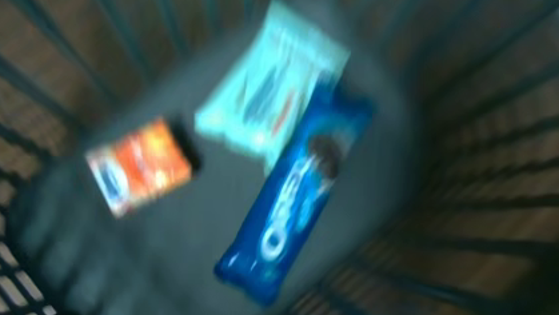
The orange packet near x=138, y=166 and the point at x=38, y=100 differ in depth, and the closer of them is the point at x=38, y=100.
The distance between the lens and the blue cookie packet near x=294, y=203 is 37.0 cm.
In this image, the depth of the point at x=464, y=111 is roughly 35.8 cm.
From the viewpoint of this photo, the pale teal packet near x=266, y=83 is 39.9 cm away.
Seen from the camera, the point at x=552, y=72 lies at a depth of 26.9 cm.
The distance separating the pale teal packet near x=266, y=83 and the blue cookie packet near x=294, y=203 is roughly 11.3 cm.
